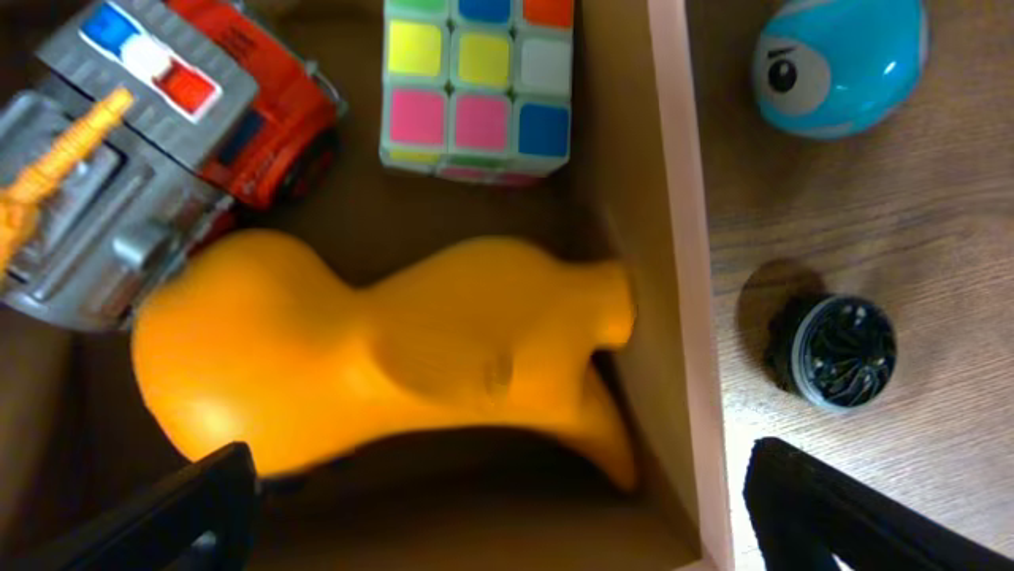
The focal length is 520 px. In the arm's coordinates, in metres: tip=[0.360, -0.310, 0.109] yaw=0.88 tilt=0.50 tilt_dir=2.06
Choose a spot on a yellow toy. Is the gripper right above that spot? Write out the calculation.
Yellow toy: pixel (297, 365)
Where the gripper would land: (470, 410)
Gap right in the picture ~ -0.045 m
Gap up in the picture ~ 0.012 m
Picture right, in the arm's axes = (cos(yaw), sin(yaw)) = (cos(0.88), sin(0.88)) = (0.637, 0.771)
Picture up, in the arm's axes = (-sin(yaw), cos(yaw)) = (-0.771, 0.637)
Move = gap right * picture right + gap up * picture up = -0.045 * (0.637, 0.771) + 0.012 * (-0.771, 0.637) = (-0.038, -0.027) m
Goal = tip + move = (0.360, -0.310) + (-0.038, -0.027) = (0.322, -0.337) m
Length of the move = sqrt((-0.038)**2 + (-0.027)**2) = 0.047 m
Lined up (within 0.02 m)? 0.047 >= 0.02, so no
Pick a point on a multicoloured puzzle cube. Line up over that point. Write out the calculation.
Multicoloured puzzle cube: pixel (477, 53)
Where the gripper would land: (470, 410)
Gap right in the picture ~ 0.003 m
Gap up in the picture ~ 0.102 m
Picture right, in the arm's axes = (cos(yaw), sin(yaw)) = (cos(0.88), sin(0.88)) = (0.637, 0.771)
Picture up, in the arm's axes = (-sin(yaw), cos(yaw)) = (-0.771, 0.637)
Move = gap right * picture right + gap up * picture up = 0.003 * (0.637, 0.771) + 0.102 * (-0.771, 0.637) = (-0.077, 0.067) m
Goal = tip + move = (0.360, -0.310) + (-0.077, 0.067) = (0.283, -0.243) m
Length of the move = sqrt((-0.077)**2 + 0.067**2) = 0.102 m
Lined up before the move (within 0.02 m)? 0.102 >= 0.02, so no
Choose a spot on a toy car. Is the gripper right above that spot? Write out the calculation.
Toy car: pixel (224, 137)
Where the gripper would land: (470, 410)
Gap right in the picture ~ -0.064 m
Gap up in the picture ~ 0.071 m
Picture right, in the arm's axes = (cos(yaw), sin(yaw)) = (cos(0.88), sin(0.88)) = (0.637, 0.771)
Picture up, in the arm's axes = (-sin(yaw), cos(yaw)) = (-0.771, 0.637)
Move = gap right * picture right + gap up * picture up = -0.064 * (0.637, 0.771) + 0.071 * (-0.771, 0.637) = (-0.096, -0.004) m
Goal = tip + move = (0.360, -0.310) + (-0.096, -0.004) = (0.264, -0.314) m
Length of the move = sqrt((-0.096)**2 + (-0.004)**2) = 0.096 m
Lined up (within 0.02 m)? 0.096 >= 0.02, so no
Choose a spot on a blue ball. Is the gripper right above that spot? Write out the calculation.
Blue ball: pixel (843, 48)
Where the gripper would land: (470, 410)
Gap right in the picture ~ 0.139 m
Gap up in the picture ~ 0.121 m
Picture right, in the arm's axes = (cos(yaw), sin(yaw)) = (cos(0.88), sin(0.88)) = (0.637, 0.771)
Picture up, in the arm's axes = (-sin(yaw), cos(yaw)) = (-0.771, 0.637)
Move = gap right * picture right + gap up * picture up = 0.139 * (0.637, 0.771) + 0.121 * (-0.771, 0.637) = (-0.005, 0.184) m
Goal = tip + move = (0.360, -0.310) + (-0.005, 0.184) = (0.355, -0.126) m
Length of the move = sqrt((-0.005)**2 + 0.184**2) = 0.184 m
Lined up (within 0.02 m)? 0.184 >= 0.02, so no
